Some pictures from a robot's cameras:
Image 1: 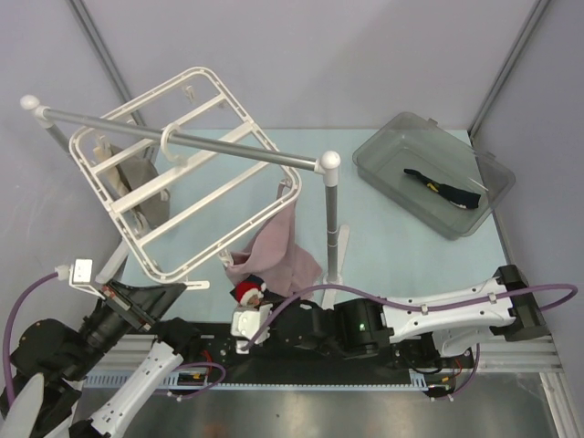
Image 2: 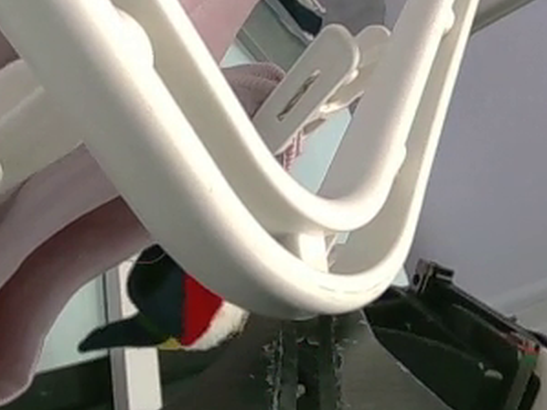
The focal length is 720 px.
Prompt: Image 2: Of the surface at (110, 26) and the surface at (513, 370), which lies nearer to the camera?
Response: The surface at (110, 26).

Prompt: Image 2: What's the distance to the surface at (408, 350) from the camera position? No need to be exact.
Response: 28 cm.

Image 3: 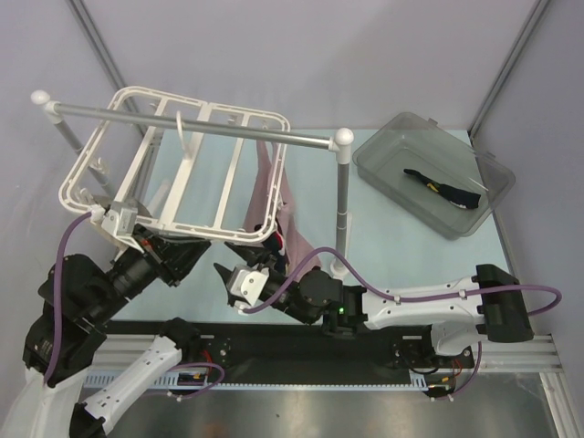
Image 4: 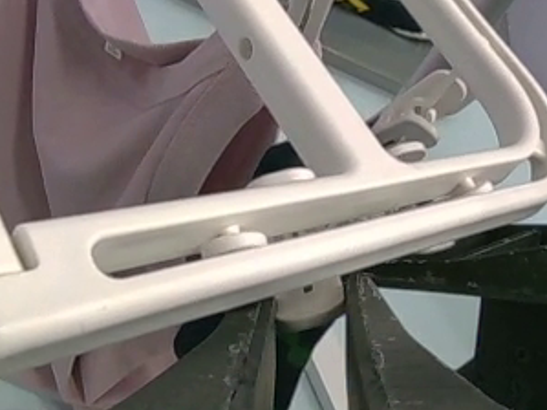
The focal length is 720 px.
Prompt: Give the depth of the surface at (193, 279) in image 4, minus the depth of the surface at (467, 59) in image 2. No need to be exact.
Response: -88 cm.

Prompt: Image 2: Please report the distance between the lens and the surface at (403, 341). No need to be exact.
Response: 28 cm.

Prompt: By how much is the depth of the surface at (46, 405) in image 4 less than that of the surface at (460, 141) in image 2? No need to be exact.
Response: 52 cm.

